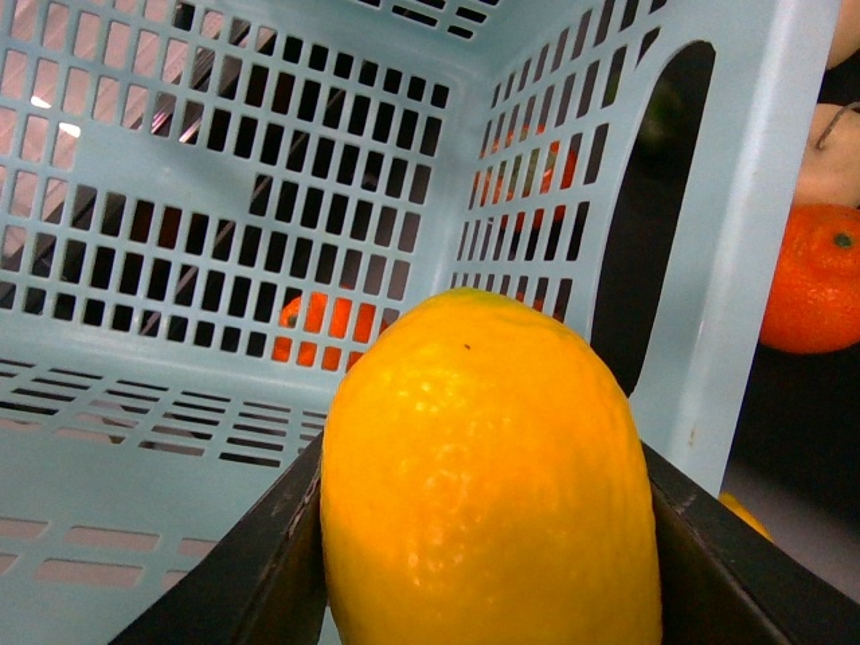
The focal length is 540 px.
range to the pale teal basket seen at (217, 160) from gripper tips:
9.6 in
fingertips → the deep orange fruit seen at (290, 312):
8.6 in
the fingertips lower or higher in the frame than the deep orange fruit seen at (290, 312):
lower
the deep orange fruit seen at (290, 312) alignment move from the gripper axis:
left 3.4 in, then down 2.8 in
